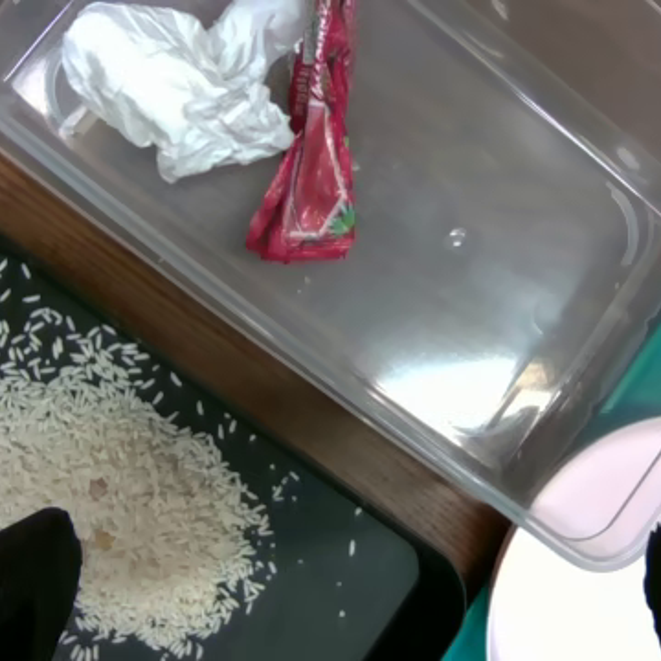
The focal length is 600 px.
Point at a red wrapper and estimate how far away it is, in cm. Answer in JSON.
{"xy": [309, 175], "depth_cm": 25.0}
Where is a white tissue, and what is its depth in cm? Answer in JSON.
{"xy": [173, 92], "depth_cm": 22.0}
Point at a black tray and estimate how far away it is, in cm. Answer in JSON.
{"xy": [382, 549], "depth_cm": 27.9}
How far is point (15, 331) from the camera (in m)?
0.261
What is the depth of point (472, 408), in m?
0.289
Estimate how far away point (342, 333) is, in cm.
28.3
